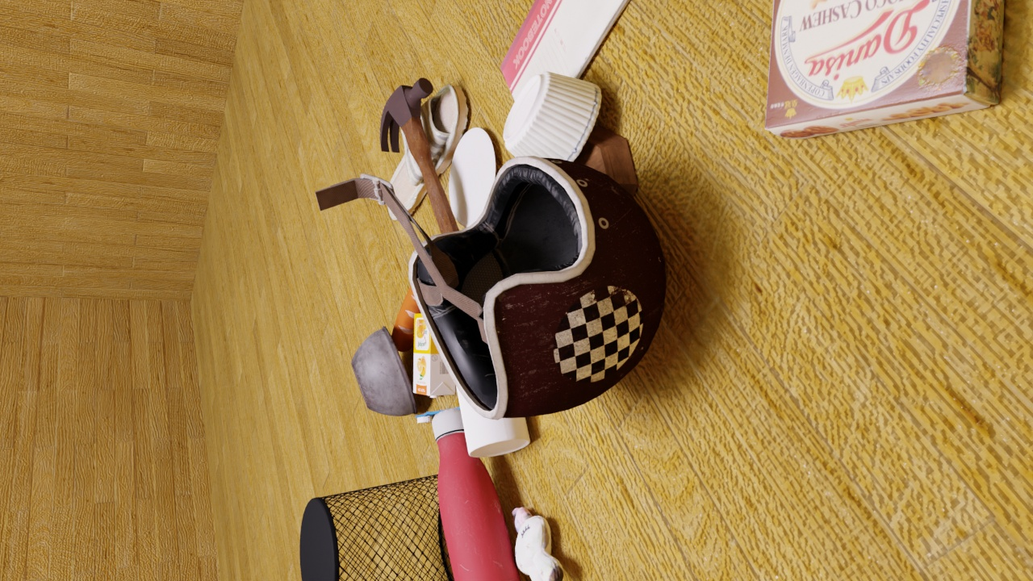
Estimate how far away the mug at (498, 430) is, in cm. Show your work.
Edges: (461, 421), (526, 421)
True size ~ 7.9 cm
Apparent size = 526 - 461 = 65 px
Focal length ~ 740 px
Distance = focal length * true size / apparent size = 740 * 7.9 / 65 = 89.9 cm
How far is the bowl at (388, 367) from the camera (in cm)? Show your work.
Edges: (371, 333), (403, 415)
True size ~ 13.6 cm
Apparent size = sqrt((403 - 371)**2 + (415 - 333)**2) = 88 px
Distance = focal length * true size / apparent size = 740 * 13.6 / 88 = 114.4 cm
